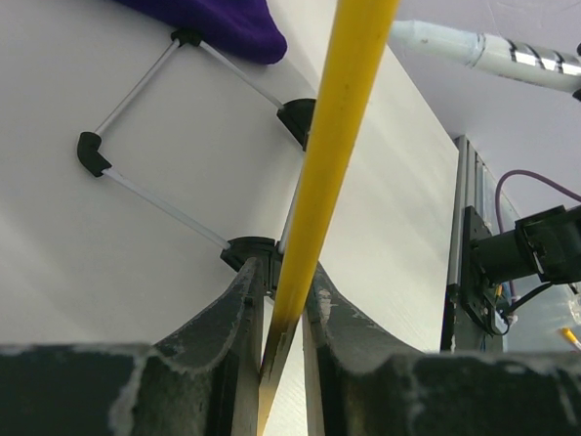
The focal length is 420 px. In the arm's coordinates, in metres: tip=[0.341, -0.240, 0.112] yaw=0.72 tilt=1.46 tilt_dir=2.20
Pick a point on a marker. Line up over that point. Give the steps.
Marker: pixel (518, 61)
Going straight down, the gripper lands at: (146, 330)
Gap right in the image ≈ 0.011 m
Gap up in the image ≈ 0.035 m
Image right, in the arm's axes = (cos(yaw), sin(yaw)) = (cos(0.72), sin(0.72)) = (0.752, 0.659)
Image up, in the arm's axes = (-sin(yaw), cos(yaw)) = (-0.659, 0.752)
Move = gap right × image right + gap up × image up = 0.011 × (0.752, 0.659) + 0.035 × (-0.659, 0.752) = (-0.015, 0.034) m
New position = tip + move = (0.341, -0.240) + (-0.015, 0.034) = (0.326, -0.206) m
Length of the move = √((-0.015)² + 0.034²) = 0.037 m
Already lined up (within 0.02 m)? 0.037 ≥ 0.02, so no
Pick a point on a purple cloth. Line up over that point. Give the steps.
Purple cloth: pixel (216, 6)
Going straight down, the gripper lands at: (146, 330)
Gap right in the image ≈ 0.004 m
Gap up in the image ≈ 0.260 m
Image right, in the arm's axes = (cos(yaw), sin(yaw)) = (cos(0.72), sin(0.72)) = (0.752, 0.659)
Image up, in the arm's axes = (-sin(yaw), cos(yaw)) = (-0.659, 0.752)
Move = gap right × image right + gap up × image up = 0.004 × (0.752, 0.659) + 0.260 × (-0.659, 0.752) = (-0.168, 0.198) m
New position = tip + move = (0.341, -0.240) + (-0.168, 0.198) = (0.173, -0.042) m
Length of the move = √((-0.168)² + 0.198²) = 0.260 m
Already lined up (within 0.02 m)? 0.260 ≥ 0.02, so no
